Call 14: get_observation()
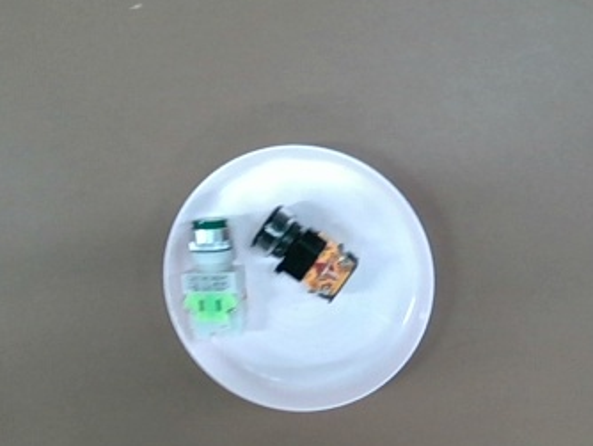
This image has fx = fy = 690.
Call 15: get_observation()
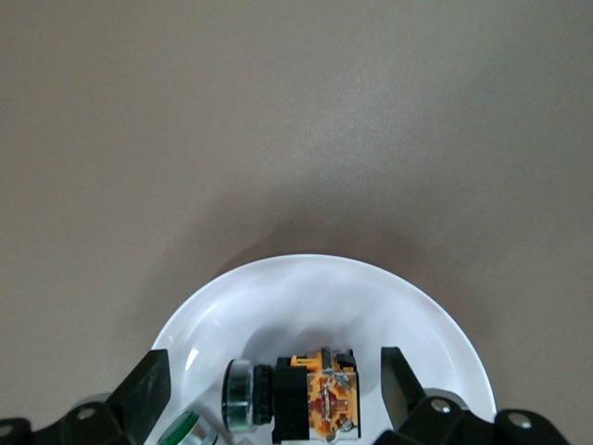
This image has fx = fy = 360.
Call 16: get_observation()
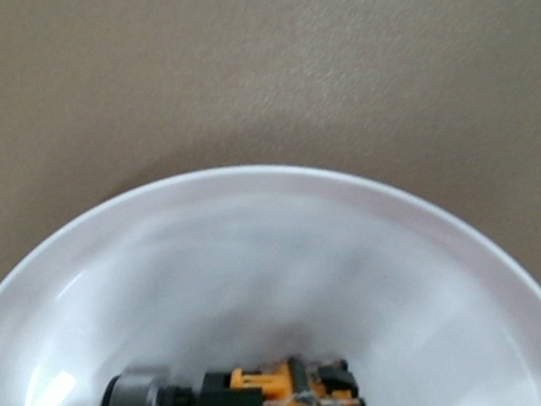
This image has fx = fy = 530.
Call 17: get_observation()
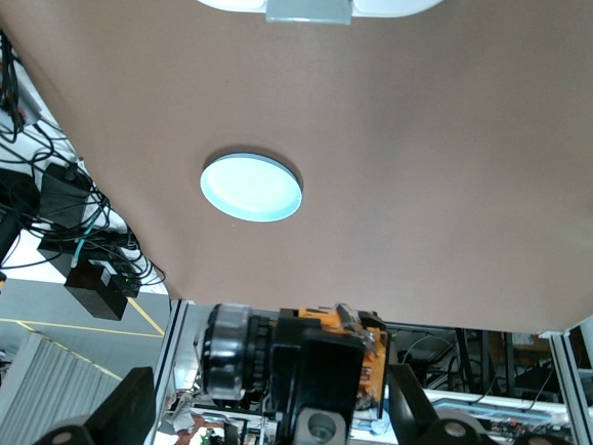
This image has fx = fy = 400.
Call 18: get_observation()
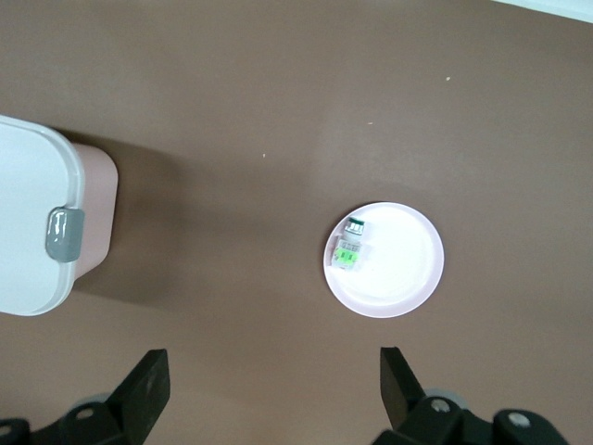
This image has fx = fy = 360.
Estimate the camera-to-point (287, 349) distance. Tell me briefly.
The camera is 60.4 cm from point (287, 349).
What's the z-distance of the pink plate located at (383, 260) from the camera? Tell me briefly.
I'd say 57.0 cm.
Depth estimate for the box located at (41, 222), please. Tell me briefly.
About 42.2 cm from the camera.
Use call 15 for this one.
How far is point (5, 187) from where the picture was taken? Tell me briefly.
The camera is 21.0 cm from point (5, 187).
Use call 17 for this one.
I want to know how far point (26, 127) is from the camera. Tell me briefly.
Around 67.9 cm.
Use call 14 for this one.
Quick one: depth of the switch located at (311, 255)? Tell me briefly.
Around 46.0 cm.
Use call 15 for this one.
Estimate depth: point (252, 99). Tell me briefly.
Roughly 19.5 cm from the viewpoint.
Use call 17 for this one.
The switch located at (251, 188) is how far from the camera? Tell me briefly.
The camera is 72.8 cm from the switch located at (251, 188).
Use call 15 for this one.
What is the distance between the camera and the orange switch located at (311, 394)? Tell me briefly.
About 17.8 cm from the camera.
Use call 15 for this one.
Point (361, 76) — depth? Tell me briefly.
18.9 cm, roughly.
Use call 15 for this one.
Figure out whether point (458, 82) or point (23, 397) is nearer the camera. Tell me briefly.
That would be point (458, 82).
